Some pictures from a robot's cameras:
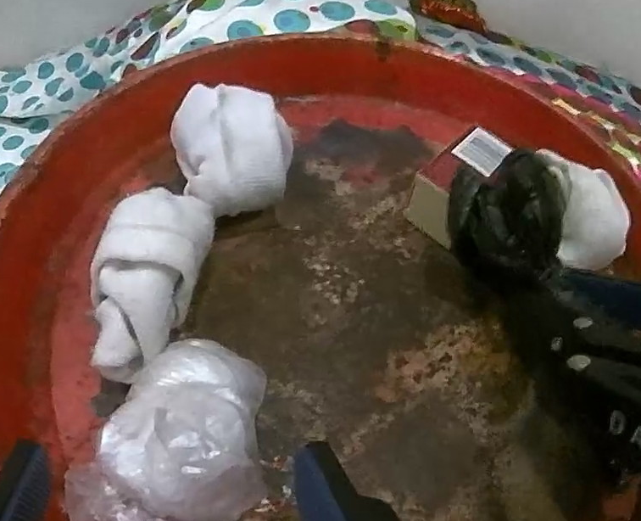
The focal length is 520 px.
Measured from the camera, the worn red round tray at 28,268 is 7.2 in away.
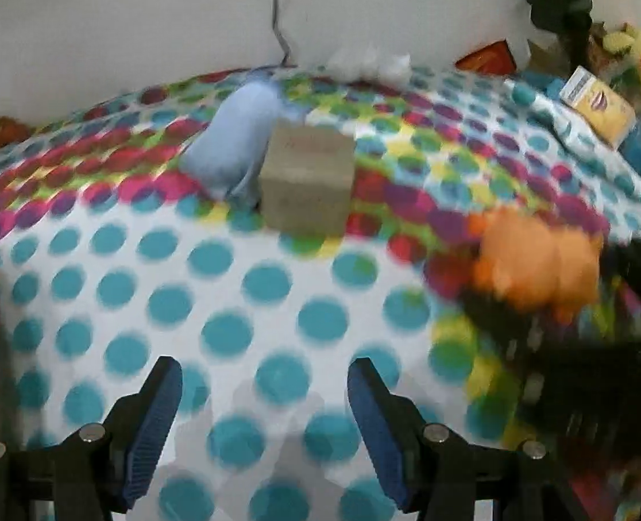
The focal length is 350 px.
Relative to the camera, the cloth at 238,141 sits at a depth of 7.0 in.
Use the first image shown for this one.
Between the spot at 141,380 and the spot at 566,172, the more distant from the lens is the spot at 566,172.
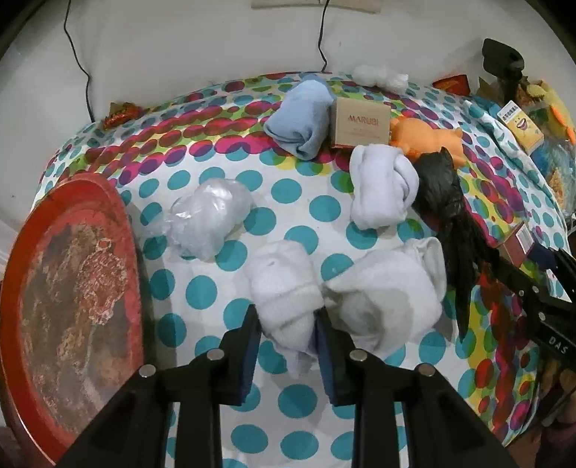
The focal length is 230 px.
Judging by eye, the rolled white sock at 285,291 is 4.0 in from the camera.
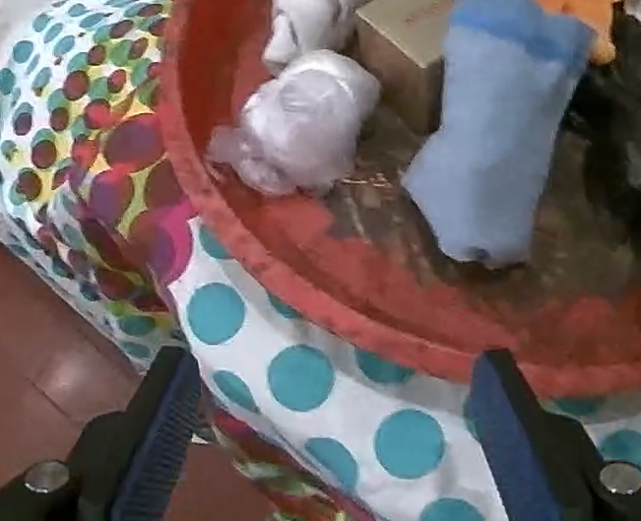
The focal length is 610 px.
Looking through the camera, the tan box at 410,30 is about 8.8 in away.
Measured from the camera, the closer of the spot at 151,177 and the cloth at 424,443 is the cloth at 424,443.
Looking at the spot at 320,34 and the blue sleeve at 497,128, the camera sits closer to the blue sleeve at 497,128.
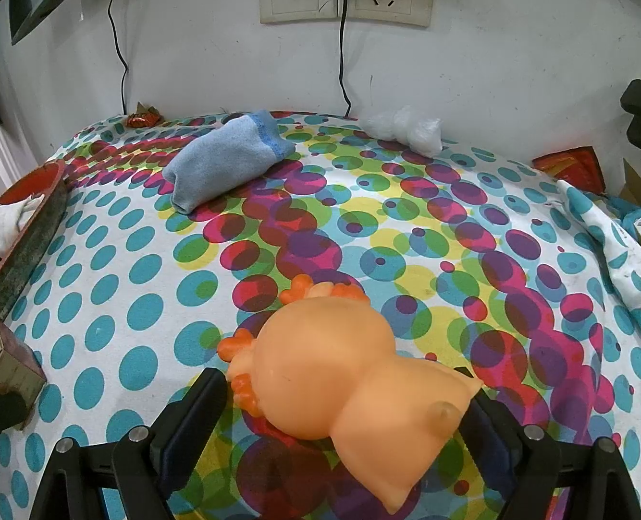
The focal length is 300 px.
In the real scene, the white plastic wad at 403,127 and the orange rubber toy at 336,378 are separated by 8.6 in, point to point.
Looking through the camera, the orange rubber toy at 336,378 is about 2.9 in away.
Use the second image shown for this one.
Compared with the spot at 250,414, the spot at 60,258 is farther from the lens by 1.4 in.
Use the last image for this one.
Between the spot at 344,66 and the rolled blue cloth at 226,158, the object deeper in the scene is the spot at 344,66.
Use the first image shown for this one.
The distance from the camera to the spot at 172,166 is 9.8 in.
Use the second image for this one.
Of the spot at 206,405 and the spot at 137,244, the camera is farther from the spot at 137,244.
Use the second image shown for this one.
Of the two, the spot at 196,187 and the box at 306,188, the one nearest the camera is the box at 306,188.
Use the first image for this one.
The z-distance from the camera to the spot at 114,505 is 5.2 in.
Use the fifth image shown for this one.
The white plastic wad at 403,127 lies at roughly 8.8 in from the camera.
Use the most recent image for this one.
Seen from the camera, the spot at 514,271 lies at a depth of 5.9 in.
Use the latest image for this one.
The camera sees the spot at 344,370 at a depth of 2.9 in.
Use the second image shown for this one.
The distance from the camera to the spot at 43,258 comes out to 6.8 in.
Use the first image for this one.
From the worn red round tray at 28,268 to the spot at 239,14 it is 9.0 in.
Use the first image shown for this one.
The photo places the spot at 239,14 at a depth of 12.7 in.
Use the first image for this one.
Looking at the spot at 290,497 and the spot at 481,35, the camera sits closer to the spot at 290,497.
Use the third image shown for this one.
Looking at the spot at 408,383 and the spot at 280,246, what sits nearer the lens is the spot at 408,383.
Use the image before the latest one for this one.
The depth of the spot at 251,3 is 11.7 in.
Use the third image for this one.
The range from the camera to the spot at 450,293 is 5.5 in.
